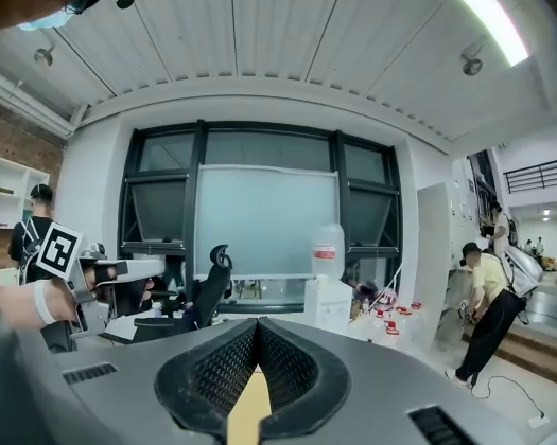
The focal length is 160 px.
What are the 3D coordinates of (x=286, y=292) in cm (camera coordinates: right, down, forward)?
(11.1, 83.2, 179.3)

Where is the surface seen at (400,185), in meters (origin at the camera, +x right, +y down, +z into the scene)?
(1.676, -0.529, 1.955)

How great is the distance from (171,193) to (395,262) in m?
2.96

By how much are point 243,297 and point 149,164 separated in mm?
2062

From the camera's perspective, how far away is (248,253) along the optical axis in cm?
167.0

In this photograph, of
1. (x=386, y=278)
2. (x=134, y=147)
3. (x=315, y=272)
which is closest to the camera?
(x=315, y=272)

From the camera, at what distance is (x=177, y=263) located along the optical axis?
59.28 inches

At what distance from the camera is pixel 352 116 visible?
165.9cm

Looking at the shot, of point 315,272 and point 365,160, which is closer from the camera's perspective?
point 315,272

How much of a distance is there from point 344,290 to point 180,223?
1795mm

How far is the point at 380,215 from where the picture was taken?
208.4cm

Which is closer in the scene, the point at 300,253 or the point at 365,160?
the point at 300,253

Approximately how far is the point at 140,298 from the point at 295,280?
1.78 m

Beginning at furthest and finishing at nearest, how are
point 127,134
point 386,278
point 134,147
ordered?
1. point 386,278
2. point 134,147
3. point 127,134

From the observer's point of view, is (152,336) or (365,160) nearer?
(152,336)

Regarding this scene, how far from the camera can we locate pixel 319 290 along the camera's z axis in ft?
3.61

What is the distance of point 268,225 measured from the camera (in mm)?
1734

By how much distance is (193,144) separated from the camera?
1577 mm

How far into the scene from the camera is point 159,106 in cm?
130.2

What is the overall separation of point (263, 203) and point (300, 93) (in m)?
1.28

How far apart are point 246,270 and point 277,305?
1.823ft

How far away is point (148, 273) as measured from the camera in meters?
0.18

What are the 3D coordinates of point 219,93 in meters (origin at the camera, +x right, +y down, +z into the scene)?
(-0.577, -1.357, 1.381)
